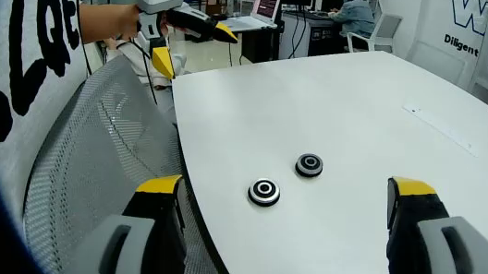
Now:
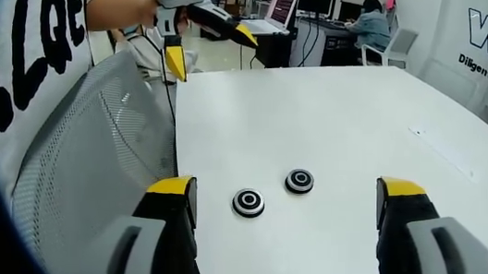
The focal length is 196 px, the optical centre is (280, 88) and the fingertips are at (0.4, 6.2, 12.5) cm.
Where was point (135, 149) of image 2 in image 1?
[138, 155]
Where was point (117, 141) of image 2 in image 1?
[120, 148]
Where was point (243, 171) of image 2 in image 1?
[249, 162]
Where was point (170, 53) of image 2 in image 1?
[157, 54]
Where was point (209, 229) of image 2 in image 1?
[227, 221]
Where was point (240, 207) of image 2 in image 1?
[256, 196]
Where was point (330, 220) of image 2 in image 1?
[344, 201]
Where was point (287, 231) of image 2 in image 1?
[304, 215]
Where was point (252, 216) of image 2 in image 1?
[268, 205]
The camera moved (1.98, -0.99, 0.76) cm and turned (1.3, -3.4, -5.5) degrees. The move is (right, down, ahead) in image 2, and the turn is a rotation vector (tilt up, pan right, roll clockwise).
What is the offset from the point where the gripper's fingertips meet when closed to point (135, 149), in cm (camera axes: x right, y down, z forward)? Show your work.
Match in image 1: (138, 155)
Lens distortion: too large to triangulate
Depth ~ 23.0 cm
Right of the camera ~ -22.5 cm
Down from the camera ~ 9.4 cm
From the fingertips = (right, down, depth) - fingertips = (-22.5, 9.4, 23.0) - (0.4, 6.2, 12.5) = (-22.9, 3.2, 10.5) cm
Is that point where the fingertips would close? no
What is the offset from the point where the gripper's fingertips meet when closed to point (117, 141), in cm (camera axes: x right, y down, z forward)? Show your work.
Match in image 1: (120, 148)
Lens distortion: too large to triangulate
Depth ~ 19.5 cm
Right of the camera ~ -22.8 cm
Down from the camera ~ 7.4 cm
From the fingertips = (right, down, depth) - fingertips = (-22.8, 7.4, 19.5) - (0.4, 6.2, 12.5) = (-23.2, 1.2, 7.0) cm
Is that point where the fingertips would close? no
